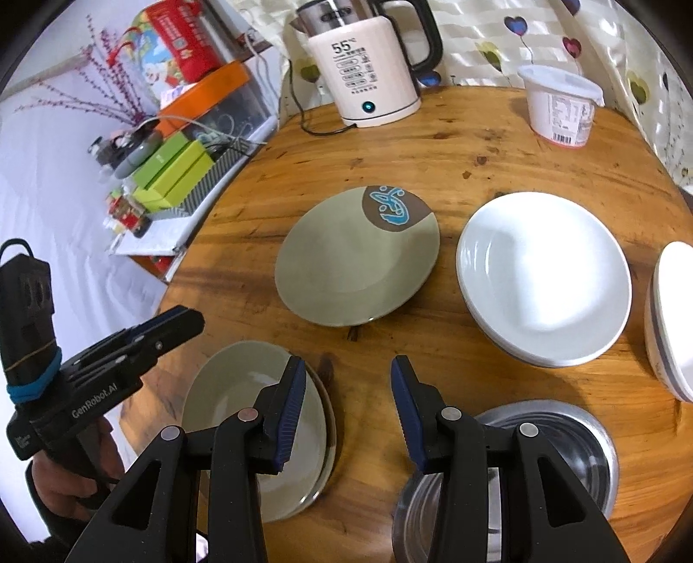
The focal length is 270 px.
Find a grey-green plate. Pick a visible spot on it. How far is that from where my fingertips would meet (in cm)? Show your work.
Where the fingertips would meet: pixel (348, 366), depth ≈ 12.9 cm
Grey-green plate: pixel (357, 257), depth ≈ 23.2 cm
Forward = object depth − fingertip depth = 23.2 − 12.9 = 10.3 cm
Right of the fingertips ≈ 0.9 cm
Down from the fingertips ≈ -6.9 cm
Distance = √(forward² + right² + down²) = √(10.3² + 0.9² + (-6.9)²) = 12.4 cm
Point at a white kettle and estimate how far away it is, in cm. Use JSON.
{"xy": [383, 96], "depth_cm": 31.7}
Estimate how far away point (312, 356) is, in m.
0.209
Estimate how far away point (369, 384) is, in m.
0.181
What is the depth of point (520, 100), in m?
0.288
